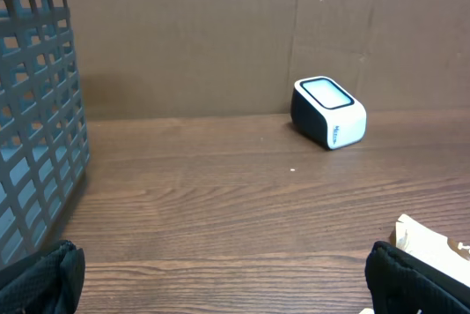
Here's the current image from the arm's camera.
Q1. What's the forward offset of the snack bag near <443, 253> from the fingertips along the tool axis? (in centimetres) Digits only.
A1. 12.1

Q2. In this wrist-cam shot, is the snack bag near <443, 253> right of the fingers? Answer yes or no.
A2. yes

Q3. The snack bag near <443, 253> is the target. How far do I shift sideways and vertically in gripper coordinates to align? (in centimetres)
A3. 20.7 right and 12.0 down

